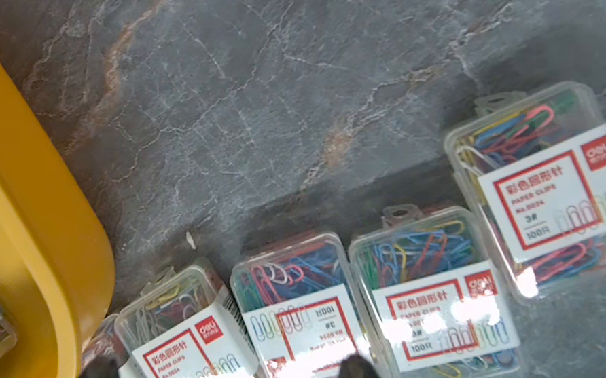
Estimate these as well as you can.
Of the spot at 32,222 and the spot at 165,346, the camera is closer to the spot at 32,222.
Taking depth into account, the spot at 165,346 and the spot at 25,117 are 120 mm apart.
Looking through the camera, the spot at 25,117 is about 196 mm away.
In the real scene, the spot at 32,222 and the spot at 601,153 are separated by 210 mm, point to point.
